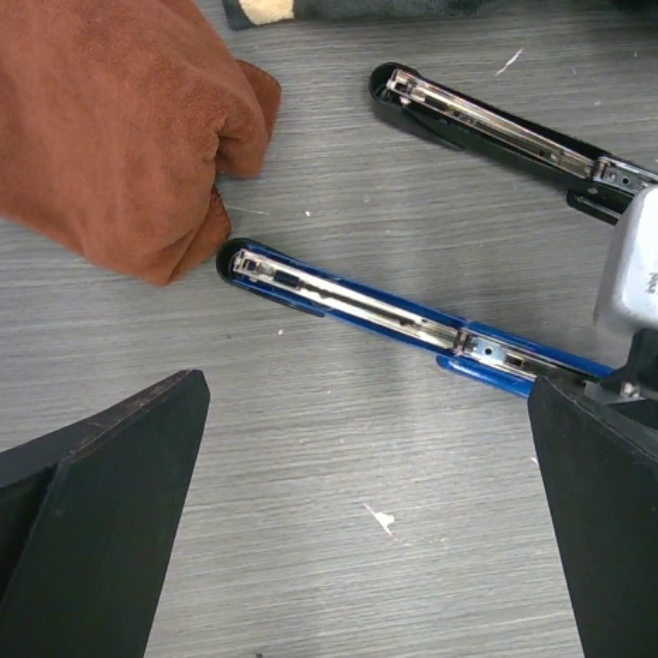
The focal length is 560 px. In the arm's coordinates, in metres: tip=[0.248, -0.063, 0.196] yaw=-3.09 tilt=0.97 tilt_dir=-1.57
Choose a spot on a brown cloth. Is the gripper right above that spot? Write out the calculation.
Brown cloth: at (109, 103)
Where the gripper would land: (346, 375)
Offset right in the image ~ -0.111 m
Offset up in the image ~ 0.123 m
Image right, in the arm's axes = (cos(yaw), sin(yaw)) = (cos(-3.09), sin(-3.09)) = (-0.999, -0.052)
Image up, in the arm's axes = (-sin(yaw), cos(yaw)) = (0.052, -0.999)
Move = offset right * image right + offset up * image up = -0.111 * (-0.999, -0.052) + 0.123 * (0.052, -0.999) = (0.117, -0.117) m
Goal = tip + move = (0.248, -0.063) + (0.117, -0.117) = (0.365, -0.180) m
Length of the move = sqrt(0.117**2 + (-0.117)**2) = 0.165 m
Lined up (within 0.02 m)? 0.165 >= 0.02, so no
